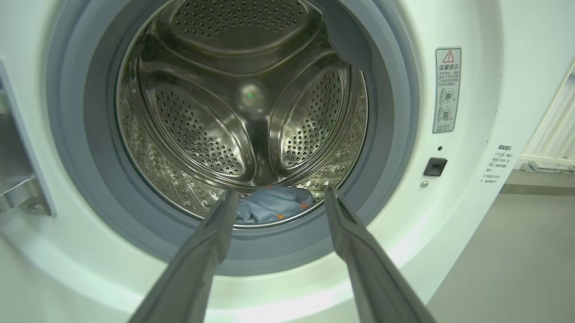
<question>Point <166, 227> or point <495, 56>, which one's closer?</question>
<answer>point <495, 56></answer>
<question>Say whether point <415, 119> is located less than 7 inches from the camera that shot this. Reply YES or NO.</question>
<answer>NO</answer>
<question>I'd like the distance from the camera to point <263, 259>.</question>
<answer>10.2 inches</answer>
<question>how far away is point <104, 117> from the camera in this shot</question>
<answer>7.9 inches</answer>
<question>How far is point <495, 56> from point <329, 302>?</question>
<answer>12.8 inches</answer>
